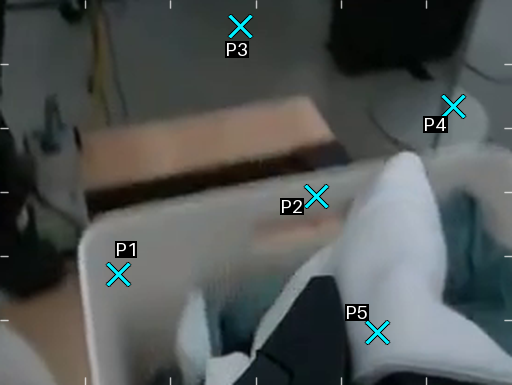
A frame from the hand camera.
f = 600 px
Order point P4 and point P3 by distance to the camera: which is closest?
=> Point P4
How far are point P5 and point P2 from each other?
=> 31.8cm
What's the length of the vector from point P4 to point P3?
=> 91.2cm
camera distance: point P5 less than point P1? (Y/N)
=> Y
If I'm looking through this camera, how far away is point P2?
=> 39.8cm
